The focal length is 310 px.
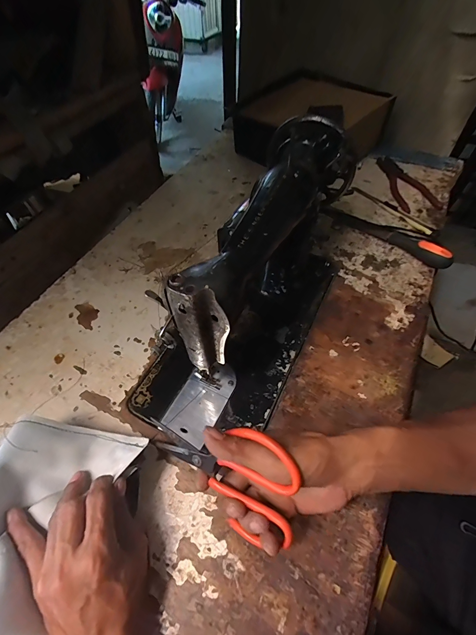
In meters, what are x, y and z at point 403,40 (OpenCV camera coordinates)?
(0.373, -0.625, 0.691)

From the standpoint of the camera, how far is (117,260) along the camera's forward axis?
558 millimetres

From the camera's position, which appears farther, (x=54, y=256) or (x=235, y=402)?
(x=54, y=256)

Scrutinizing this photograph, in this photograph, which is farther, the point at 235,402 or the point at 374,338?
the point at 374,338

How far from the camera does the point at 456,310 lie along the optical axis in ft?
3.80

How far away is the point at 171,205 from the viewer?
2.103 ft

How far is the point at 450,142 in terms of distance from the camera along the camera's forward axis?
0.77m

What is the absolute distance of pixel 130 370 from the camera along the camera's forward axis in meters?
0.43

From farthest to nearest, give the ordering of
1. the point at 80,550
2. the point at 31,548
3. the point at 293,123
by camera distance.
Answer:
the point at 293,123
the point at 31,548
the point at 80,550

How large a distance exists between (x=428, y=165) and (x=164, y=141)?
7.684 ft

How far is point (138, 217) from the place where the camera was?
0.63 meters

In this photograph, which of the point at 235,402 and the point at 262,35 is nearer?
the point at 235,402

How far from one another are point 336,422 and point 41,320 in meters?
0.46

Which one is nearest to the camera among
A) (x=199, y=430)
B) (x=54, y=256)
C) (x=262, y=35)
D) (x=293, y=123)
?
(x=199, y=430)

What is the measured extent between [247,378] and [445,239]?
3.378 feet

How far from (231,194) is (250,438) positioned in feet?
1.79

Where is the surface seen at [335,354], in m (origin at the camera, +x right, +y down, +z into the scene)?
(0.138, 0.053, 0.435)

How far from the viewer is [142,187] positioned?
80.9 cm

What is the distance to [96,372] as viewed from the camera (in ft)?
1.42

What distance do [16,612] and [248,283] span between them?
0.43 m

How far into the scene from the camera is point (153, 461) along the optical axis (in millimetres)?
359

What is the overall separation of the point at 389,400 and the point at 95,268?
51.3 centimetres

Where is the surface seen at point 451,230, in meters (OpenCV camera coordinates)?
(0.765, -0.313, 1.098)
